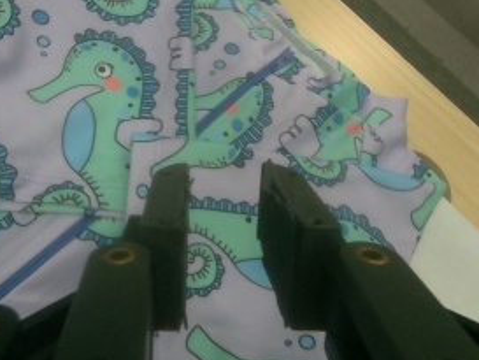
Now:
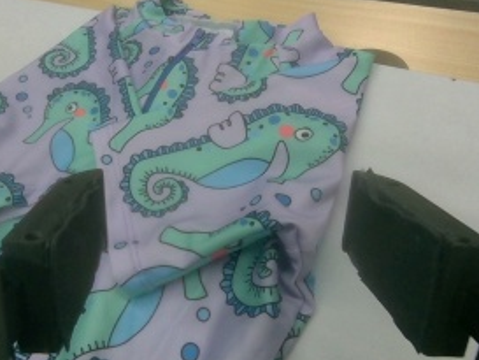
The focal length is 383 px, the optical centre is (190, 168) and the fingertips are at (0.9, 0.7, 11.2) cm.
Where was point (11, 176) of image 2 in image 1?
[3, 150]
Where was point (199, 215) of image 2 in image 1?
[231, 320]
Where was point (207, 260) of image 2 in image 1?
out of view
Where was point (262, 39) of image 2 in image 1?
[351, 106]
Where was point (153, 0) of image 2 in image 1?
out of view
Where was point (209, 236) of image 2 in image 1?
out of view
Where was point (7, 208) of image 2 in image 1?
out of view
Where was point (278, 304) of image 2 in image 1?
out of view
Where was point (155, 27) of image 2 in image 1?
[240, 13]
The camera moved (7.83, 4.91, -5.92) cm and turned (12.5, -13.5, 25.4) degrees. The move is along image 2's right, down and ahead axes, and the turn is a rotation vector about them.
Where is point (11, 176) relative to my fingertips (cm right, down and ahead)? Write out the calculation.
Match in image 1: (3, 150)
Lens distortion: small
Without the rotation = (3, 150) rotated by (-12.5, 13.5, -25.4) degrees = (126, 290)
Parallax in x = 126 - 11 = 115 px
Pixels from centre = 126 - 190 = -64 px
Depth = (focal length * move right - pixels from centre * move ahead) / parallax = (383 * 7.83 - (-64) * (-5.92)) / 115 = (2998.89 - 378.88) / 115 = 2620.01 / 115 = 22.8 cm
Right of the camera = (x - centre x) * depth / focal length = (11 - 190) * 22.8 / 383 = -10.7 cm
Down from the camera = (y - centre y) * depth / focal length = (176 - 168) * 22.8 / 383 = 0.5 cm
From the fingertips = (right, down, depth) - fingertips = (-10.7, 0.5, 22.8) - (0.9, 0.7, 11.2) = (-11.6, -0.2, 11.6) cm
Between the fingers? no
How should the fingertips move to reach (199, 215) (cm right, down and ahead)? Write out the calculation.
Match in image 1: (231, 320)
Lens distortion: small
Without the rotation = (231, 320) rotated by (-12.5, 13.5, -25.4) degrees = (432, 380)
Parallax in x = 432 - 199 = 233 px
Pixels from centre = 432 - 190 = 242 px
Depth = (focal length * move right - pixels from centre * move ahead) / parallax = (383 * 7.83 - 242 * (-5.92)) / 233 = (2998.89 - (-1432.64)) / 233 = 4431.53 / 233 = 19.0 cm
Right of the camera = (x - centre x) * depth / focal length = (199 - 190) * 19.0 / 383 = 0.4 cm
Down from the camera = (y - centre y) * depth / focal length = (215 - 168) * 19.0 / 383 = 2.3 cm
From the fingertips = (right, down, depth) - fingertips = (0.4, 2.3, 19.0) - (0.9, 0.7, 11.2) = (-0.5, 1.6, 7.8) cm
Between the fingers? no
